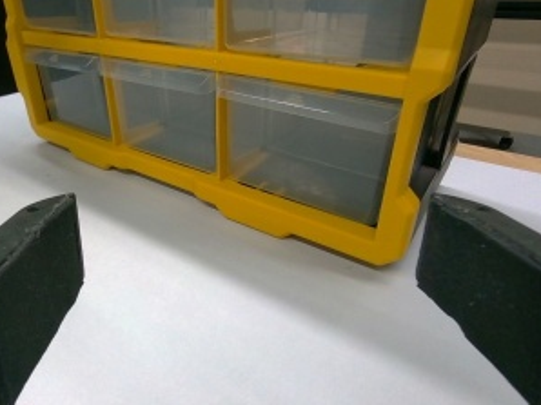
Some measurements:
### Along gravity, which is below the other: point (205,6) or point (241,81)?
point (241,81)

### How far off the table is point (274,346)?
0.0 centimeters

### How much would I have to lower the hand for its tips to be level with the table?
10.5 centimeters

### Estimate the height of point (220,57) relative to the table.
11.4 centimeters

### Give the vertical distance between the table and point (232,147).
5.0 centimeters

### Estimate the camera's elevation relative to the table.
16.6 centimeters

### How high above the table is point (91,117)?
4.0 centimeters

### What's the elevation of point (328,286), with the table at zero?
0.0 centimeters

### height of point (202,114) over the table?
6.9 centimeters

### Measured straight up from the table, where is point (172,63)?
10.6 centimeters

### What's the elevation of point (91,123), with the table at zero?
3.4 centimeters

